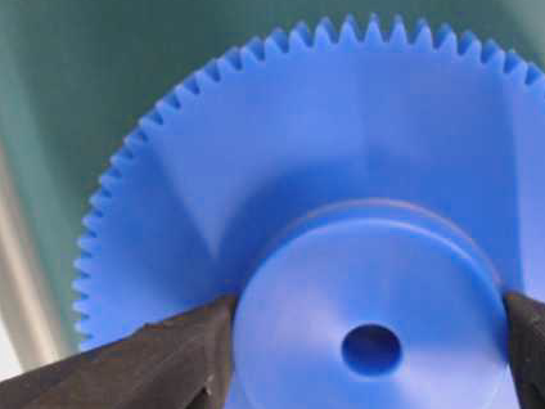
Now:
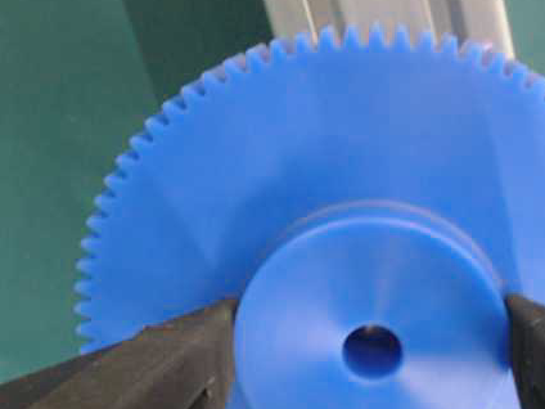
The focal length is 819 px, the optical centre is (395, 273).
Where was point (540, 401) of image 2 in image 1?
on the gripper
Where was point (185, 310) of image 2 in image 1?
moved
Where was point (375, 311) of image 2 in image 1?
moved
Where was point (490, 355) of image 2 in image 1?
moved
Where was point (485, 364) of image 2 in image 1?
moved
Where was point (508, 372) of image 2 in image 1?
moved
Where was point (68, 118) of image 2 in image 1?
out of view
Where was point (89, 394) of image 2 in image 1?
on the gripper
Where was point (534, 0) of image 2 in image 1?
out of view
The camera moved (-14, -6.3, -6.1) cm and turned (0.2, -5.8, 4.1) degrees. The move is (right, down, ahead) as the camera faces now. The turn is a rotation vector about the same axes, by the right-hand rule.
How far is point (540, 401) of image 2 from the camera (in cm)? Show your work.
Same point in image 1: it moves with the camera, so can't triangulate
Depth: about 14.0 cm
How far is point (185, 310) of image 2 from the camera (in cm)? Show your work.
Same point in image 1: it moved, so can't triangulate
Depth: about 16.7 cm
